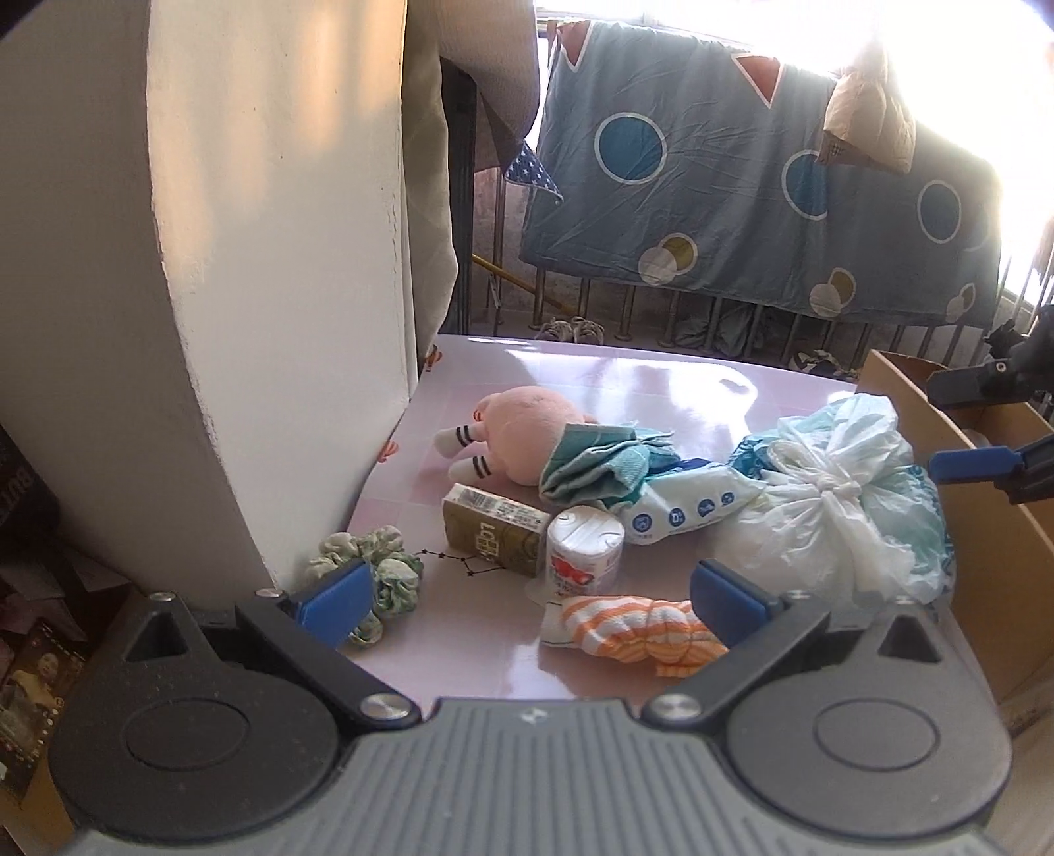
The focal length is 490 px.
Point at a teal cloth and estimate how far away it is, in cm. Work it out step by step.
Position in the image: (600, 465)
Edges: (607, 510), (612, 425)
Span in pixels = √((612 - 607)² + (510 - 425)²) = 85 px
Physical span ≈ 6.0 cm
Depth = focal length × physical span / span in pixels = 490 × 6.0 / 85 = 34.6 cm
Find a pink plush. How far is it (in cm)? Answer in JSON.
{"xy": [527, 442], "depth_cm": 39.7}
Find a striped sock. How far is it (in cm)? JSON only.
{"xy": [626, 636], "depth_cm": 26.6}
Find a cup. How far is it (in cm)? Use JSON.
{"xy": [583, 550], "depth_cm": 29.5}
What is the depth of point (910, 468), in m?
0.318
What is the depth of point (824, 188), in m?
1.151
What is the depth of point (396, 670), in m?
0.277
